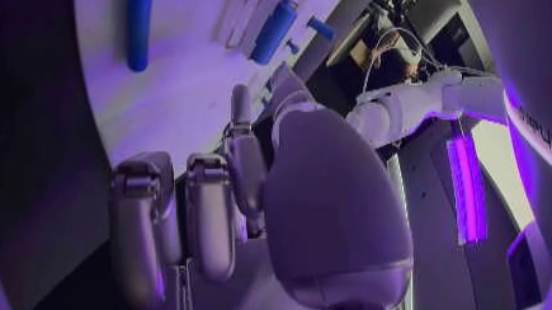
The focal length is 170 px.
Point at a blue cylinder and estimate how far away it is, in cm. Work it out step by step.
Location: (277, 26)
Opposite edges: (264, 25), (283, 38)
Apparent size = sqrt((283 - 264)^2 + (38 - 25)^2) = 23 px
True size: about 2.2 cm
Depth = focal length * true size / apparent size = 170 * 2.2 / 23 = 16.3 cm
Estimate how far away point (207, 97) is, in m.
0.201
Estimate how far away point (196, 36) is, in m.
0.120
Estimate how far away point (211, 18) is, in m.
0.119
